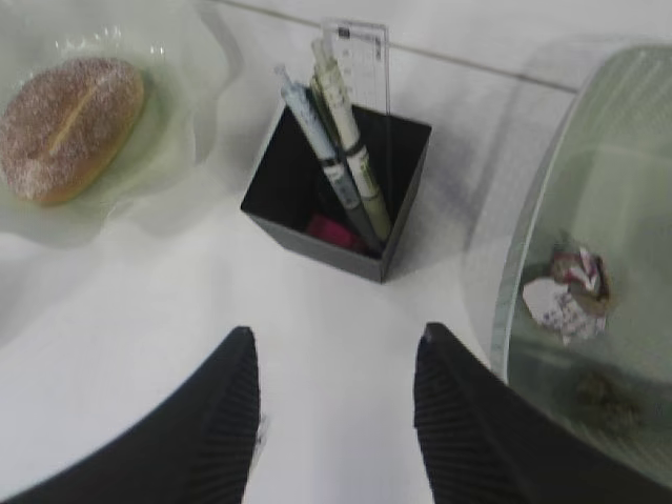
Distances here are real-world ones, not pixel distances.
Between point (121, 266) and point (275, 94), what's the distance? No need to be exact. Point (275, 94) lies at a distance from point (121, 266) of about 163 millimetres.
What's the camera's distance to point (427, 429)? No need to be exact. Point (427, 429) has a depth from the camera of 109 millimetres.
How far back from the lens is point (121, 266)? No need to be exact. Point (121, 266) sits 359 millimetres from the camera.
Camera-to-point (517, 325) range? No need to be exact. The camera sees point (517, 325) at a depth of 318 millimetres.
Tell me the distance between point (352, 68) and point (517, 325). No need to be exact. Straight-line distance, point (352, 68) to point (517, 325): 187 millimetres.
